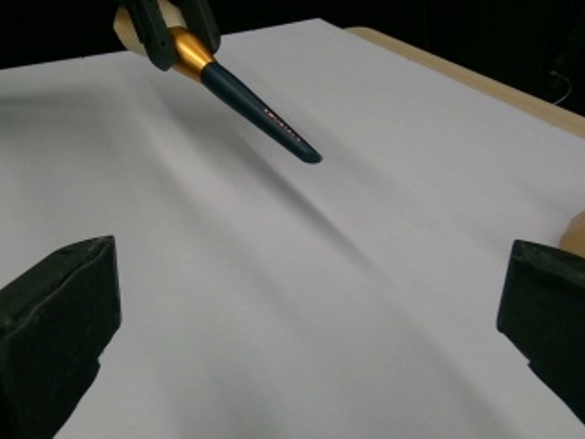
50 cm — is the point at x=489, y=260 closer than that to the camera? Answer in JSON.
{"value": true}
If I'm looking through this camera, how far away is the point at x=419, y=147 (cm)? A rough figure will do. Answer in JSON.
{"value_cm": 37}
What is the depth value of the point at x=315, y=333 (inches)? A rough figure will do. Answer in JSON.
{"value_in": 9}
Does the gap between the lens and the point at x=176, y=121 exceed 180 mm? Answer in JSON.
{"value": true}
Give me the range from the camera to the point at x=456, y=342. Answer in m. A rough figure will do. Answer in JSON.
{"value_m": 0.22}
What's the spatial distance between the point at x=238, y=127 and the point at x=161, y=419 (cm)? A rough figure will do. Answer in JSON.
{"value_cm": 27}
